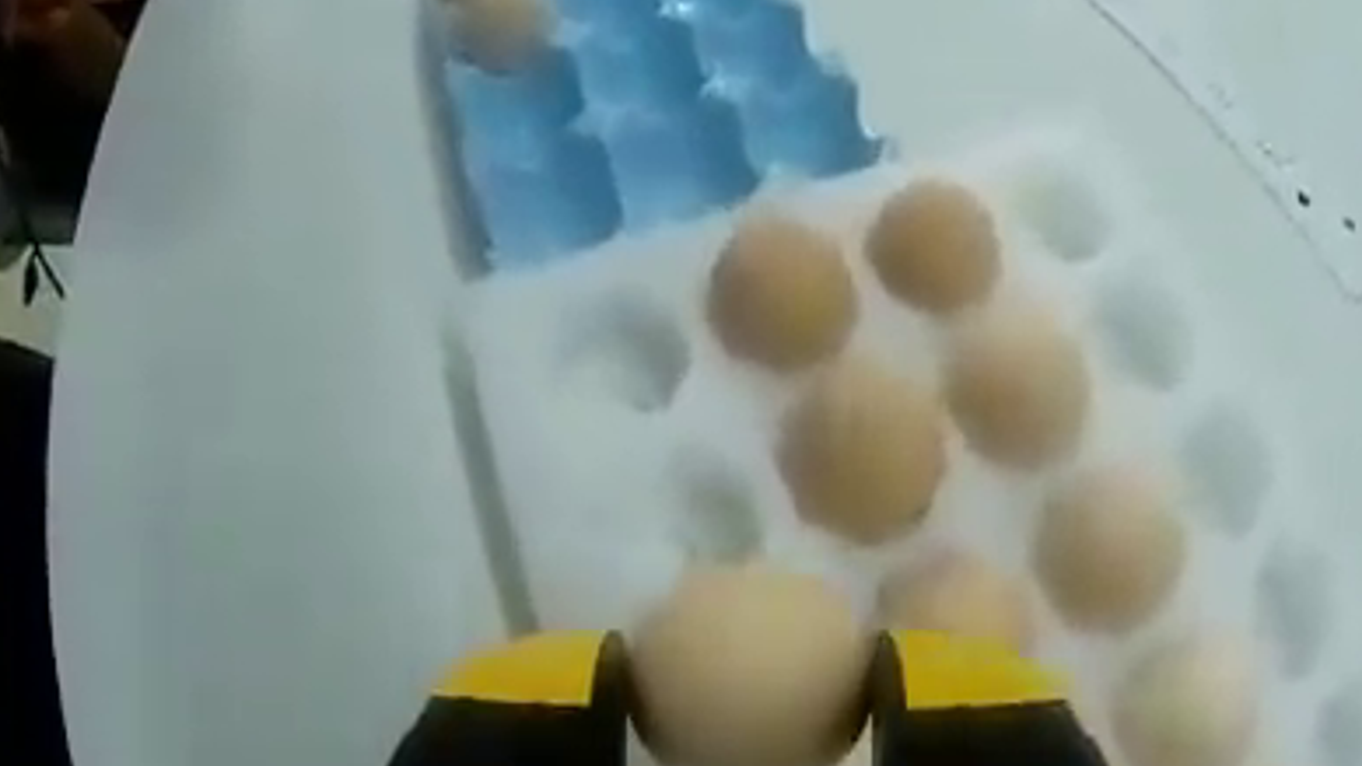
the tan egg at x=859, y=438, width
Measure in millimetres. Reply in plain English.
The real-world width of the tan egg at x=859, y=438 is close to 44 mm.
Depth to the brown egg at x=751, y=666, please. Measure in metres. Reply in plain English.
The brown egg at x=751, y=666 sits 0.093 m from the camera.
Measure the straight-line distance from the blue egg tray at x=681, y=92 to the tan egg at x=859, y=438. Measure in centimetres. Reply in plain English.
The real-world distance between the blue egg tray at x=681, y=92 and the tan egg at x=859, y=438 is approximately 15.5 cm.
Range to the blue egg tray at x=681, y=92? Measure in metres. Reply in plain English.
The blue egg tray at x=681, y=92 has a depth from the camera of 0.272 m.
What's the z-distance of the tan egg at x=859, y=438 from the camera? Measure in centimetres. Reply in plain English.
Measured from the camera, the tan egg at x=859, y=438 is 18.0 cm away.
